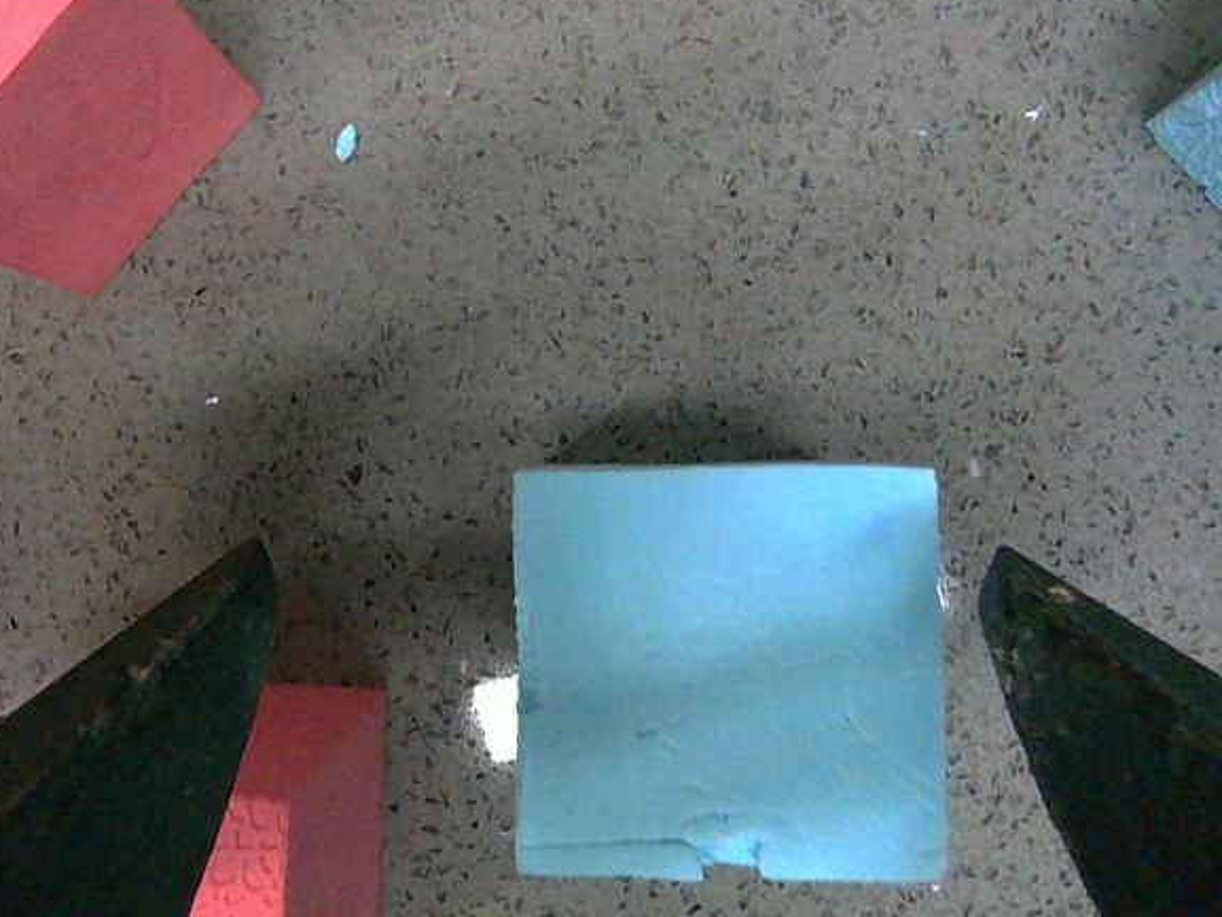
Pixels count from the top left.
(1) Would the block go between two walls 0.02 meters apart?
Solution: No.
